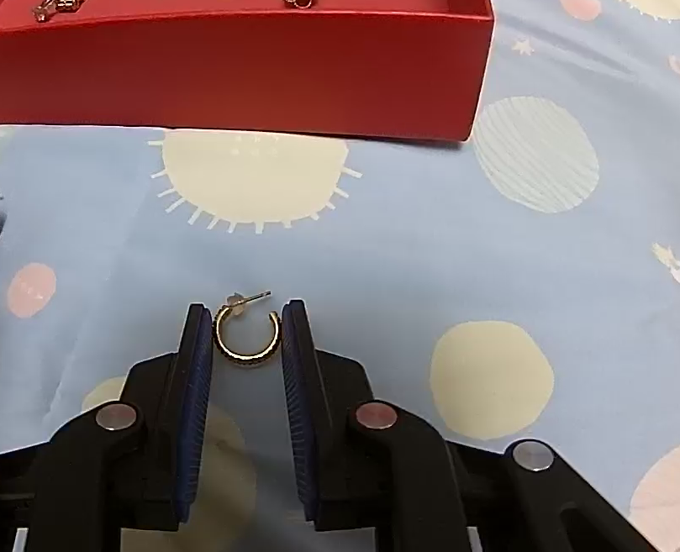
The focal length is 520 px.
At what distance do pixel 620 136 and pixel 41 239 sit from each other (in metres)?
0.205

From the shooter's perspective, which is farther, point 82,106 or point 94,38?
point 82,106

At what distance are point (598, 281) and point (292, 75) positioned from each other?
110mm

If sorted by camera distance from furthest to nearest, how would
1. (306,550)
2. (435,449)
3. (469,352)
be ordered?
(469,352) > (306,550) > (435,449)

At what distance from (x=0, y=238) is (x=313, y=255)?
107mm

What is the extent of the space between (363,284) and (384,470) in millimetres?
73

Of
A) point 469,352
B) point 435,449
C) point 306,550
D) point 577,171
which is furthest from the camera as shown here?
point 577,171

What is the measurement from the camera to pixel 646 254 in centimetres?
14.7

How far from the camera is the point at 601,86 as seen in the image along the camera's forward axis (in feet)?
0.569

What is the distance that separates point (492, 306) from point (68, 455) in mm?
113

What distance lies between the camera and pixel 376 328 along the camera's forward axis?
5.49 inches

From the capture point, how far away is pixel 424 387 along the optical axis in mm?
133

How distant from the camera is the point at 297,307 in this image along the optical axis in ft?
0.398

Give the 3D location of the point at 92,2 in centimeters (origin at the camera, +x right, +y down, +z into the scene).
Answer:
(-11.7, -13.0, 20.3)

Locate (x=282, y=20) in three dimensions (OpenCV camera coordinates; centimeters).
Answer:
(-1.3, -6.5, 12.0)

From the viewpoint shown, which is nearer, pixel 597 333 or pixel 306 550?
pixel 306 550

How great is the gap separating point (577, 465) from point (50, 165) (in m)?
0.194

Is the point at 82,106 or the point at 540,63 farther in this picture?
the point at 540,63

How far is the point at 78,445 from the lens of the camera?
0.068m

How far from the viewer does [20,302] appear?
0.140 metres

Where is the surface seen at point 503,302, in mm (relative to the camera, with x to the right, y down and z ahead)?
(47, 9, 142)

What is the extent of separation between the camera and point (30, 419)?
125mm

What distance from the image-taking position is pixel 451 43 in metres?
0.122
